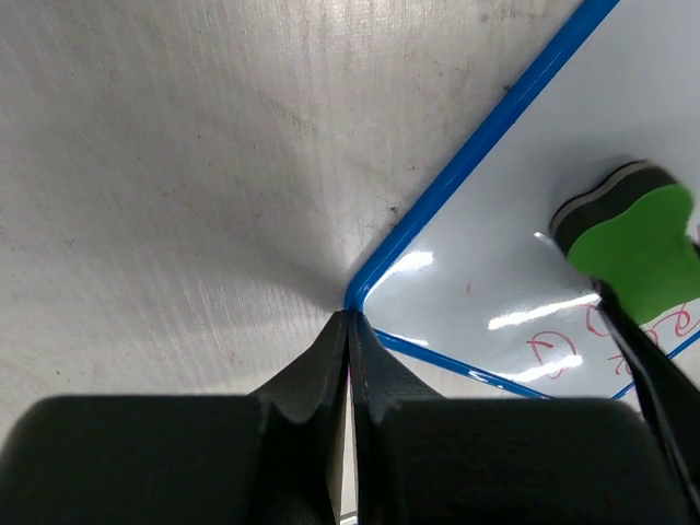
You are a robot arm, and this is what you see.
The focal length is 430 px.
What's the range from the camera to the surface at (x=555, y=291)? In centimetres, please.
Around 18.1 centimetres
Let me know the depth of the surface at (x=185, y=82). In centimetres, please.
Around 9.8 centimetres
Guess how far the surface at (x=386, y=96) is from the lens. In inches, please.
Around 4.4 inches
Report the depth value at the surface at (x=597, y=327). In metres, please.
Around 0.208 metres
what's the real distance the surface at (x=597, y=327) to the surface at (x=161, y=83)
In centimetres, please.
Around 21.0 centimetres
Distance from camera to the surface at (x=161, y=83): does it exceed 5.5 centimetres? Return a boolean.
True
